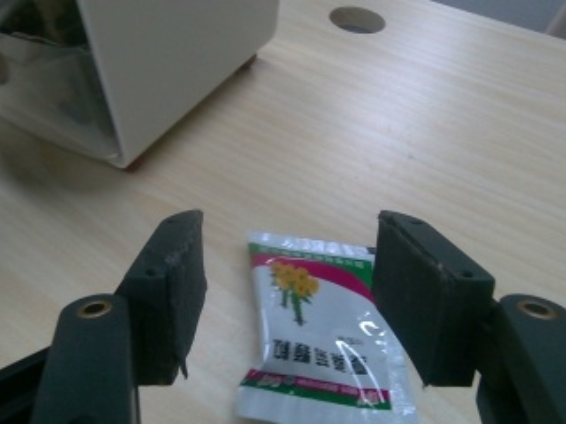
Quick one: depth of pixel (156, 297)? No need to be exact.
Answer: 69 millimetres
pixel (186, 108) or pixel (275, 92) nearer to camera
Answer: pixel (186, 108)
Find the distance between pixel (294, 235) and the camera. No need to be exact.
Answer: 195 millimetres
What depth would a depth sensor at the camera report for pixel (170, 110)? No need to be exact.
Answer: 195 millimetres
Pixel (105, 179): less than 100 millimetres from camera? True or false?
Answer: false
